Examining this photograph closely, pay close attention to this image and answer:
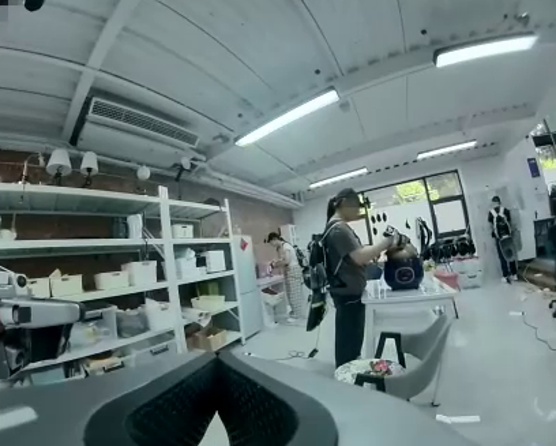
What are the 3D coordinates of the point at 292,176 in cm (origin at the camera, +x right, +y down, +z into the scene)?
(31.3, -97.5, 445.0)

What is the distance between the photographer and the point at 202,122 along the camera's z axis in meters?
2.374

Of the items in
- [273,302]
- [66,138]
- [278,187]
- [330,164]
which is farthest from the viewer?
[278,187]

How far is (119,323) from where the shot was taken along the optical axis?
3.913ft

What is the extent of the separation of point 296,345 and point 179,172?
2.630 m

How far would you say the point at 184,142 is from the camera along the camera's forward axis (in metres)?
2.228

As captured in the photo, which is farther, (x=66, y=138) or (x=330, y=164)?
(x=330, y=164)

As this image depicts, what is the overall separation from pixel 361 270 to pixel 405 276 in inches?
12.09

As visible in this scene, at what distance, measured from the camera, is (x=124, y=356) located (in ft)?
3.750

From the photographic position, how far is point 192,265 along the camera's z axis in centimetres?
209.1

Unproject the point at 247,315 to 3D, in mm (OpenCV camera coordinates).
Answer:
(-390, 1302, 2696)

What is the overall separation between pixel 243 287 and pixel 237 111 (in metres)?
2.289

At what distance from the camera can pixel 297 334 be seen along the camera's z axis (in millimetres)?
2702

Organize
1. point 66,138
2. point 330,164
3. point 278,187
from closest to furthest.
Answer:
1. point 66,138
2. point 330,164
3. point 278,187

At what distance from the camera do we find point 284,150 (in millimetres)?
3595

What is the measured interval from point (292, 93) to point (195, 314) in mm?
2660

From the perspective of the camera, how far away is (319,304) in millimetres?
1690

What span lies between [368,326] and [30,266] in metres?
2.893

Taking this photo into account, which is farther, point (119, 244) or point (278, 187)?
point (278, 187)

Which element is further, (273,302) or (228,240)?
(273,302)

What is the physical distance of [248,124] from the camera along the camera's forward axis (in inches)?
105.02

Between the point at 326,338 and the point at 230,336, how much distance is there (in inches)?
48.63

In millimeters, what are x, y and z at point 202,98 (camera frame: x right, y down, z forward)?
(-745, -1381, 2006)
